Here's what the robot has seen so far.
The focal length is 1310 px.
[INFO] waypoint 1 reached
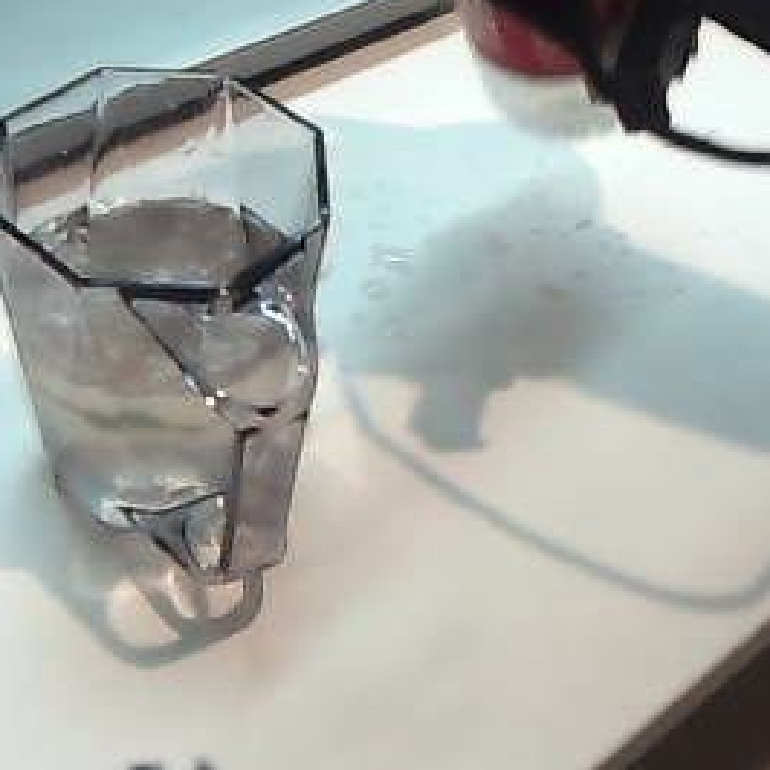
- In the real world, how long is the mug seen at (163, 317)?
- Roughly 12.6 cm
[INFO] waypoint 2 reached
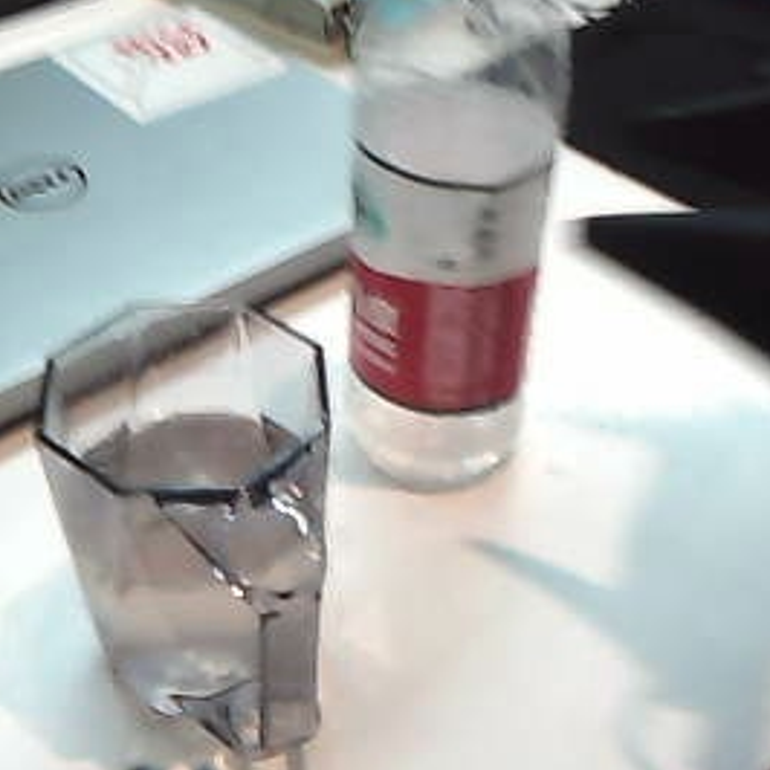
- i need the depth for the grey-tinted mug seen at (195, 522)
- Roughly 31.6 cm
